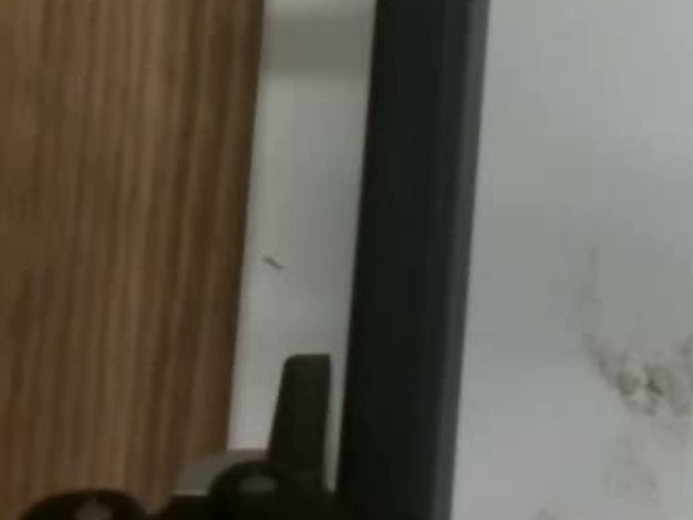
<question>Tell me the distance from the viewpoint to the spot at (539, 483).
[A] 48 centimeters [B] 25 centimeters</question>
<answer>B</answer>
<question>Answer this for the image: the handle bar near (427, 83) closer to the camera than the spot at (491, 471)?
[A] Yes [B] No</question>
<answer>A</answer>
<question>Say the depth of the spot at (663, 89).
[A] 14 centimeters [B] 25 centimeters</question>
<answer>B</answer>
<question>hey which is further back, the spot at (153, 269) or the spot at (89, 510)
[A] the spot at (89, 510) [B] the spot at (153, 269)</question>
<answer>B</answer>
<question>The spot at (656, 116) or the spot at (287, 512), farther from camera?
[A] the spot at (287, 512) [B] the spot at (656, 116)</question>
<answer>B</answer>
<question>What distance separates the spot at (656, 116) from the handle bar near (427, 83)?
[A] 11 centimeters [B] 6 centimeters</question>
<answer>A</answer>
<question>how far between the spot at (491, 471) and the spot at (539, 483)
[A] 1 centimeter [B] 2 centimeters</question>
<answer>A</answer>
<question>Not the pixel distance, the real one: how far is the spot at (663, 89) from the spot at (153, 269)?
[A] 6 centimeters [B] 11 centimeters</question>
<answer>B</answer>
